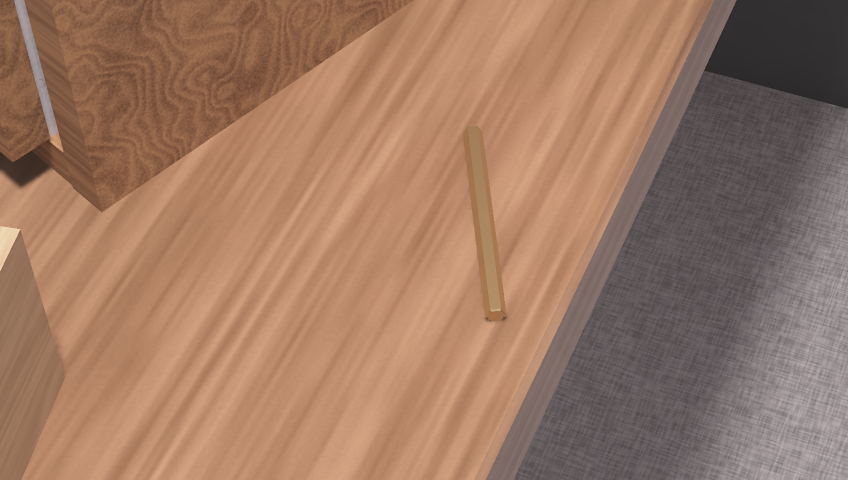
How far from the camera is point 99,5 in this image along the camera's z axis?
42.0cm

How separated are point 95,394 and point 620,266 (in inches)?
37.61

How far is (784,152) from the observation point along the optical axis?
1.425 m

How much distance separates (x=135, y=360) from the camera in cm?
43.1

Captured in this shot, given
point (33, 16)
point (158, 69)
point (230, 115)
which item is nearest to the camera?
point (33, 16)

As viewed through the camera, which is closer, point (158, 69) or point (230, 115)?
point (158, 69)

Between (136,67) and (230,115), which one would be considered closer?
(136,67)

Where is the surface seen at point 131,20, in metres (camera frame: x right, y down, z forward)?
(-0.071, -0.053, 0.431)

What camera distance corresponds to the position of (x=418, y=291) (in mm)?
442

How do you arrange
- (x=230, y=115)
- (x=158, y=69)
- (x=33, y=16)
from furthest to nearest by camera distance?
(x=230, y=115) → (x=158, y=69) → (x=33, y=16)

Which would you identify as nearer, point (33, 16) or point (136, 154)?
point (33, 16)

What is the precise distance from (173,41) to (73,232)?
0.184 ft

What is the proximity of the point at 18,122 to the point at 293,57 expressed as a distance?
3.10 inches

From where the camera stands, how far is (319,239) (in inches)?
17.88

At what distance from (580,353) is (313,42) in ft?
2.738

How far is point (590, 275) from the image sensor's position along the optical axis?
0.456 meters

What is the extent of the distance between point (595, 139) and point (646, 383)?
32.44 inches

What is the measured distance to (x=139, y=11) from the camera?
43.1cm

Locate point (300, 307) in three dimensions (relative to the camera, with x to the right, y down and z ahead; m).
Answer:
(-0.030, 0.017, 0.440)

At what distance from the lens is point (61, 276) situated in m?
0.449

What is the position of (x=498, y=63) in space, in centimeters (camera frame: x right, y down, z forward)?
(2.1, -4.9, 49.5)

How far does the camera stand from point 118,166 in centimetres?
45.7

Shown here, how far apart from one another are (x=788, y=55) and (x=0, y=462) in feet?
3.711
